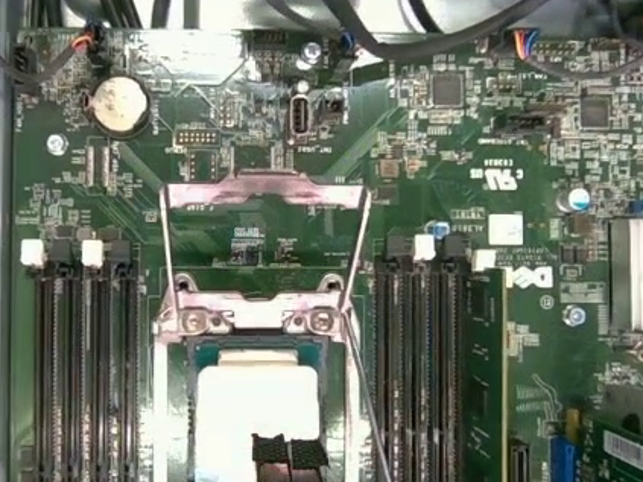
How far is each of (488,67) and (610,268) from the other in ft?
0.297

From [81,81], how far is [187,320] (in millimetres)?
98

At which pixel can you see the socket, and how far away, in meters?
[177, 394], 0.218 meters

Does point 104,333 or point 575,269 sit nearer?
point 104,333

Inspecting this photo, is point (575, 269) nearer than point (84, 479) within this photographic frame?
No

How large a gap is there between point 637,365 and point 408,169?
117 millimetres

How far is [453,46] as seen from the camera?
0.229 meters

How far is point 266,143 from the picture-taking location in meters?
0.226

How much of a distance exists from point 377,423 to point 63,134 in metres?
0.159

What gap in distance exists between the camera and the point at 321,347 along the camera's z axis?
0.729 ft

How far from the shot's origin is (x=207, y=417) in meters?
0.213

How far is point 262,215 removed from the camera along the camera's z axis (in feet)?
0.737

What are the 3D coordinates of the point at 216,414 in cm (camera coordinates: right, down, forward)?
(-3.8, 6.2, 21.3)

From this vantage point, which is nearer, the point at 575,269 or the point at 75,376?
the point at 75,376

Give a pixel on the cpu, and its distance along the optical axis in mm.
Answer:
(256, 414), 214 mm

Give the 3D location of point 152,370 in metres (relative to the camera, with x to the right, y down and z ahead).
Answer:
(-0.062, 0.048, 0.217)

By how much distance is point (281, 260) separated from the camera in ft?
0.741

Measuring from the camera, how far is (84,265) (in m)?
0.201

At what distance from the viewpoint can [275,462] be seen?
0.462ft
